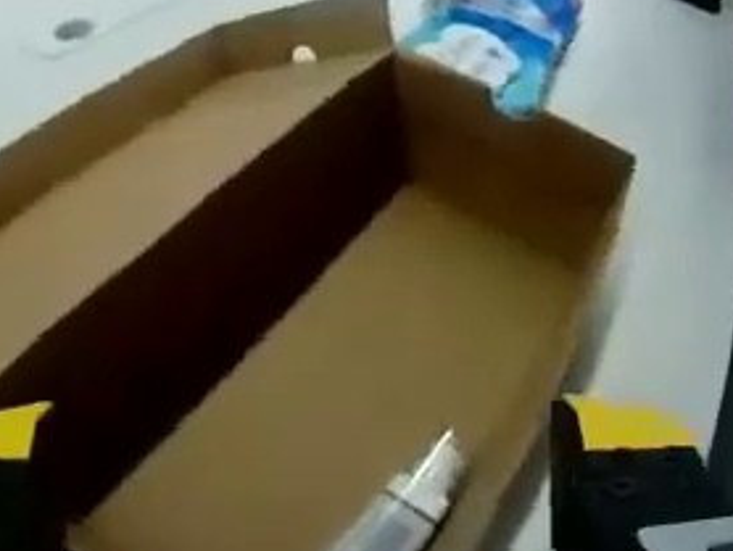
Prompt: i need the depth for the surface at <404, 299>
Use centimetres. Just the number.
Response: 30.6

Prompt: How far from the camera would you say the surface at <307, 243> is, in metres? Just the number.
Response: 0.308

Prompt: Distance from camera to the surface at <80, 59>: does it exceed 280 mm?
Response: yes

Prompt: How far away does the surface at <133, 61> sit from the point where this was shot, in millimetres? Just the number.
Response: 411

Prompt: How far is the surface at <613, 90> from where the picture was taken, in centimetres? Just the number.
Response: 46.7

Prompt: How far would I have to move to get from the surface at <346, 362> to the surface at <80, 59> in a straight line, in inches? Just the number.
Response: 13.7

